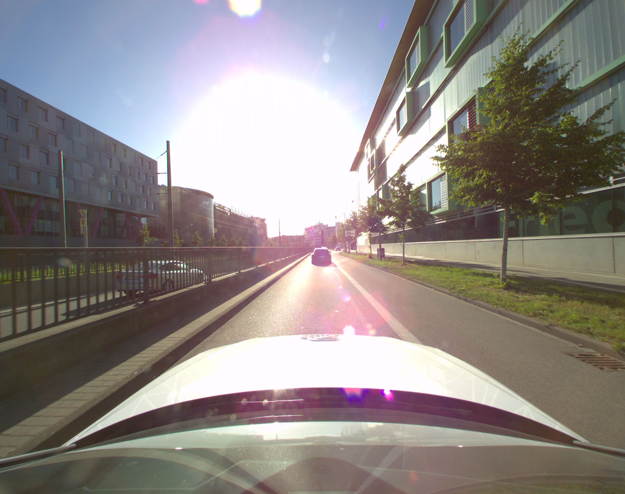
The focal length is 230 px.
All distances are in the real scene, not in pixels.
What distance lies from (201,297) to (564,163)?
9316mm

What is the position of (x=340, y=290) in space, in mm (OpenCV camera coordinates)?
(838, 1559, 8315)

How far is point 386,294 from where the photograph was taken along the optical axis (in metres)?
7.39

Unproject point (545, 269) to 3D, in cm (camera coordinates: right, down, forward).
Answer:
(995, 103, 1016)

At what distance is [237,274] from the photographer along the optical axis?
9.02 m

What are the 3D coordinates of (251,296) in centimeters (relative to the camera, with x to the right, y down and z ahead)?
(-193, 148, 694)

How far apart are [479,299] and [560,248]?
8.08 metres

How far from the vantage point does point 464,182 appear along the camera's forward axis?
26.0ft

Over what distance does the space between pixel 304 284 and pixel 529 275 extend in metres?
8.79

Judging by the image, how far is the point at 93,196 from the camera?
48.4m

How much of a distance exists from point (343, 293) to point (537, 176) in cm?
679

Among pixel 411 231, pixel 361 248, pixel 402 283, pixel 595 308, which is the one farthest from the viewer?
pixel 361 248

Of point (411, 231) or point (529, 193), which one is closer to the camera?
point (529, 193)

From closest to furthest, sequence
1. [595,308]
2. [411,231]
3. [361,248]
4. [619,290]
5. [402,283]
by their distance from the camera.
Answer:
[595,308], [619,290], [402,283], [411,231], [361,248]

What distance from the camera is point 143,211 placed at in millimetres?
62568

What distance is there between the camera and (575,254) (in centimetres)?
984

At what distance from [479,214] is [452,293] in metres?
11.5

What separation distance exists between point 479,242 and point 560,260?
17.5 ft

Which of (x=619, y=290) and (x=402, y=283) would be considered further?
(x=402, y=283)

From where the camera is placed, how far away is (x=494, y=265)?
41.7 feet

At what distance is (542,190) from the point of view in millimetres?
5769

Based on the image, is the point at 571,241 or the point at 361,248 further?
the point at 361,248

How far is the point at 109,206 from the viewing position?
5221 cm
